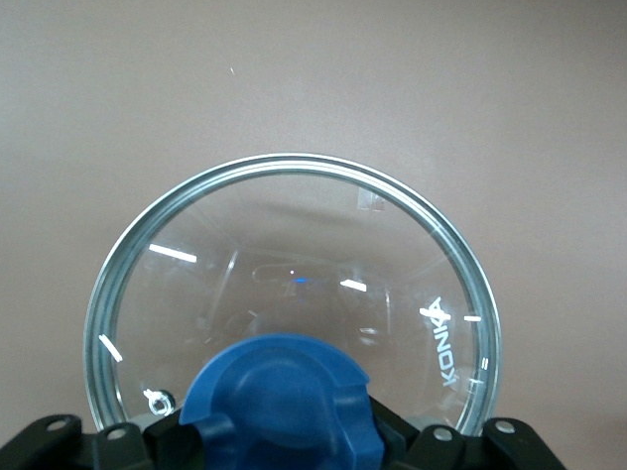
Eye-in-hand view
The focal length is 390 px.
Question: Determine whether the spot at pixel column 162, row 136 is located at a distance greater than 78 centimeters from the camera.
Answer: No.

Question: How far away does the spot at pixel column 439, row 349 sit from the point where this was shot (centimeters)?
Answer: About 29.2 centimeters.

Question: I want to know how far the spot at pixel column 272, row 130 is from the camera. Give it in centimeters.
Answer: It's 33.5 centimeters away.

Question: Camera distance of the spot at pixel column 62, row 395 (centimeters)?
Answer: Depth: 36.1 centimeters.

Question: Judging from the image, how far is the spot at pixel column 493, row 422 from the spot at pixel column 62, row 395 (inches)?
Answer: Somewhere around 15.7 inches.

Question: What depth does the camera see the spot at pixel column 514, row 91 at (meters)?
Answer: Estimated at 0.331 meters.

